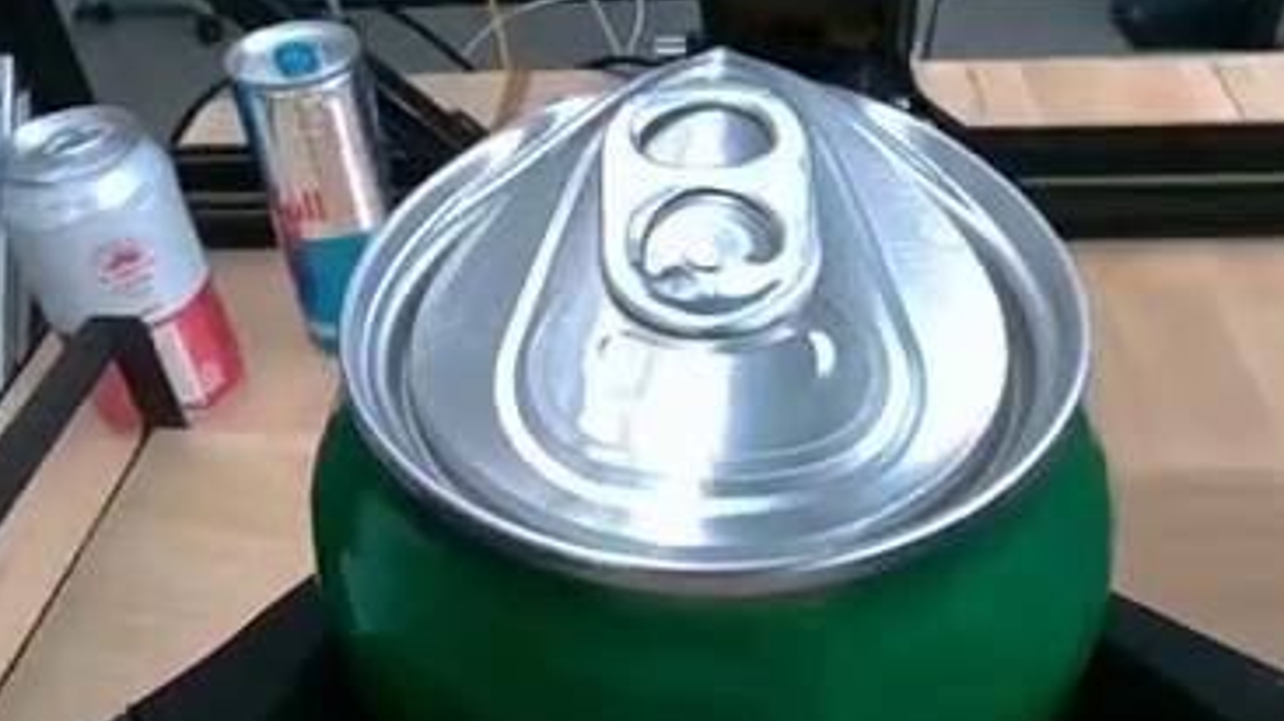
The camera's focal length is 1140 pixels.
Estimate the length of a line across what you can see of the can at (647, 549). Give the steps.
Actual size ≈ 5.6 cm
Opposite edges: (316, 549), (1110, 549)
Apparent size = 1110 - 316 = 794 px
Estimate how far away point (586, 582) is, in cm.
6.8
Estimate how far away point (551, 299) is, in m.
0.079
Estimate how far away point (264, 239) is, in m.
0.578
